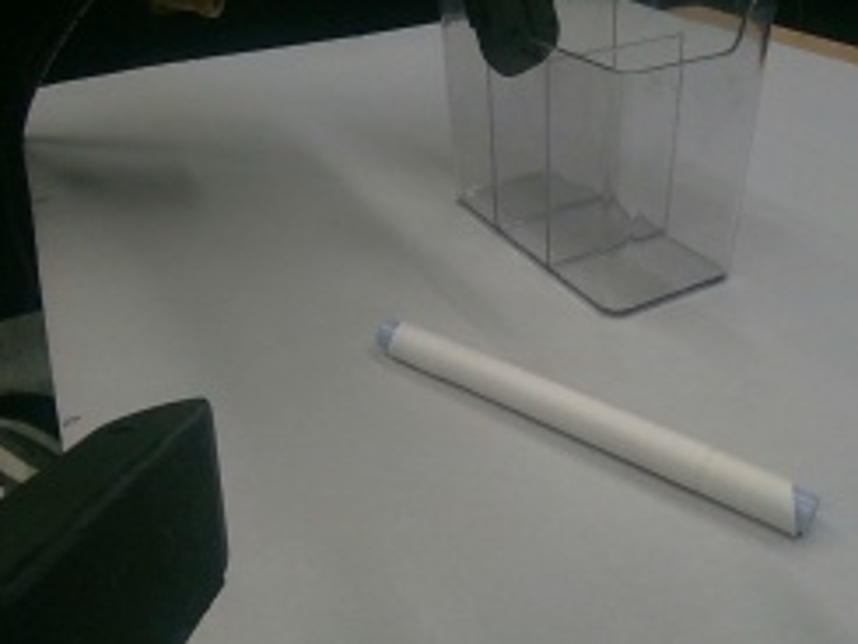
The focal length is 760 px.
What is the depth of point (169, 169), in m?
0.404
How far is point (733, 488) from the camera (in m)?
0.196
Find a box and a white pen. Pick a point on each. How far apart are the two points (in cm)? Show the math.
Box: pixel (600, 141), depth ≈ 24.0 cm
White pen: pixel (698, 467), depth ≈ 20.1 cm
Offset in the image plane ≈ 10.0 cm
Depth offset = 24.0 − 20.1 = 3.9 cm
Total distance = √(offset in the image plane² + depth offset²) = √(10.0² + 3.9²) = 10.7 cm
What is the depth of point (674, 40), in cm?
27.3
